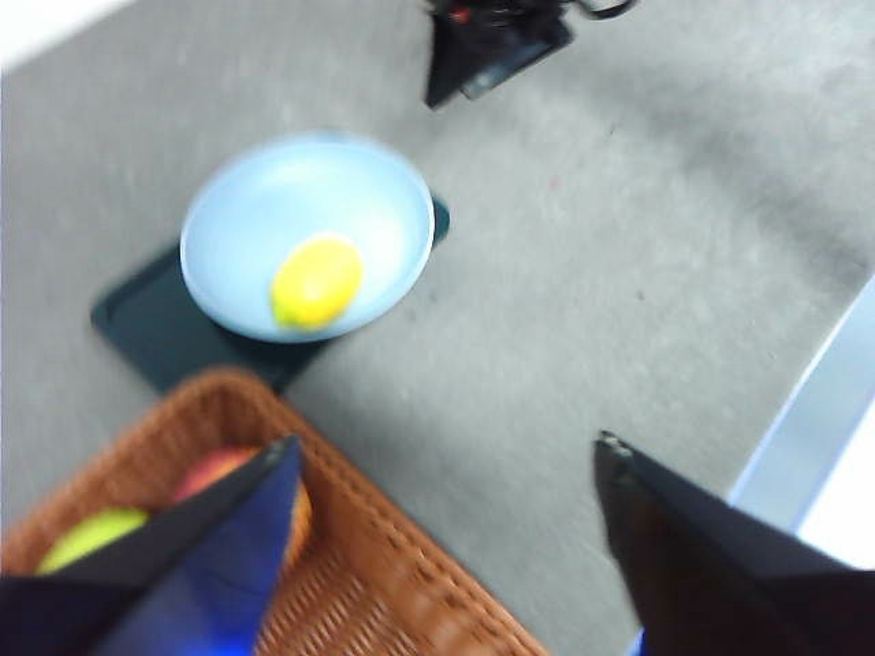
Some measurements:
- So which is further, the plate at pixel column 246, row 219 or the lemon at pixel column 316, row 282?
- The plate lies farther out.
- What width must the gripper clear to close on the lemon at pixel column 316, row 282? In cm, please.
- Approximately 5.8 cm.
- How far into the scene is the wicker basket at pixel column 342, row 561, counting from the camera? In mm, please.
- About 388 mm.
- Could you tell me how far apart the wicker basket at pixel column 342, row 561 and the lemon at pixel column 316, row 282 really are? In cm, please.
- Roughly 19.4 cm in a straight line.
